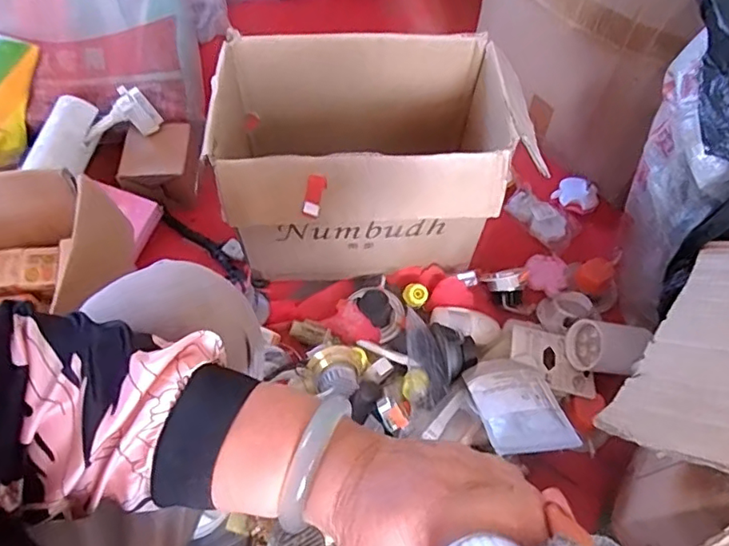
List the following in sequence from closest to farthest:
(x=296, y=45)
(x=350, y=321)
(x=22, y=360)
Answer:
(x=22, y=360) → (x=296, y=45) → (x=350, y=321)

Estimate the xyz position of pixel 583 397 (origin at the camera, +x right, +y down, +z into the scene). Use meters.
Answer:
(0.308, 0.175, 0.772)

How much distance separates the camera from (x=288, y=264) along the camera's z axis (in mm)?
840

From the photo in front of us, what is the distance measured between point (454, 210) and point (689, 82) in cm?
28.7

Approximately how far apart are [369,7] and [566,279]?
0.819 meters

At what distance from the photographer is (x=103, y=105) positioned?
3.083 ft

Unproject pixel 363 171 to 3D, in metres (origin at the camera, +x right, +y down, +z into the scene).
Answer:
(-0.001, -0.122, 0.653)

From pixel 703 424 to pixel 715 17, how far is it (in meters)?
0.382

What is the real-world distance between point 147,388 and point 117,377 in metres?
0.017

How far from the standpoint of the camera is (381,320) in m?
0.852

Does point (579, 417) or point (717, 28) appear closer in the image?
point (717, 28)

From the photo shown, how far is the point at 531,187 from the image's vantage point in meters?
0.990

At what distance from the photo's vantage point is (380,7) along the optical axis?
1.310 m

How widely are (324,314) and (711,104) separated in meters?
0.583

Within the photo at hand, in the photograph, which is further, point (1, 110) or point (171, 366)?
point (1, 110)

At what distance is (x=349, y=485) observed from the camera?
26.6 centimetres

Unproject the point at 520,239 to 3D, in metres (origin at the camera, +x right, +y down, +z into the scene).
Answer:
(0.276, -0.059, 0.969)

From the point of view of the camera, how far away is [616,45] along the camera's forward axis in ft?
2.534

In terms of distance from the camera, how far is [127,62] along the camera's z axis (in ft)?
3.045

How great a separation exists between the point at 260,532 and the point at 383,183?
0.472 meters

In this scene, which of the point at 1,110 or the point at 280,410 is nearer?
the point at 280,410

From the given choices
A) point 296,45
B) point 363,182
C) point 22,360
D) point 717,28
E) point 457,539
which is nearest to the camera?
point 457,539

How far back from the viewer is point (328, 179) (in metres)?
0.667
